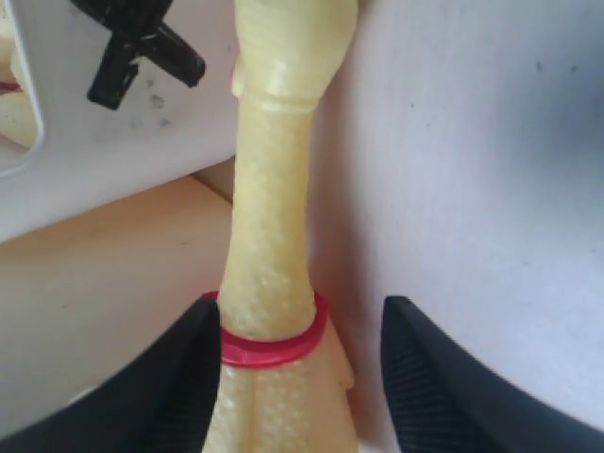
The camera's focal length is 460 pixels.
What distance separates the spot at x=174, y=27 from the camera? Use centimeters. 16.1 cm.
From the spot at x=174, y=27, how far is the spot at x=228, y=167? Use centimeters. 10.0 cm.
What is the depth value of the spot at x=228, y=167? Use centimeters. 25.3 cm.
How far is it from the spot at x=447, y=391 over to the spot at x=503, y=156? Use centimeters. 7.7 cm.
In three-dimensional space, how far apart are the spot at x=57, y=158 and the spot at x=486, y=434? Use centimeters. 14.7 cm.
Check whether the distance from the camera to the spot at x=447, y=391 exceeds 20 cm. No.
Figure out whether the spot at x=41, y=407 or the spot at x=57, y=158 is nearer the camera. The spot at x=57, y=158.
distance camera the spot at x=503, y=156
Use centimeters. 12.9 cm.
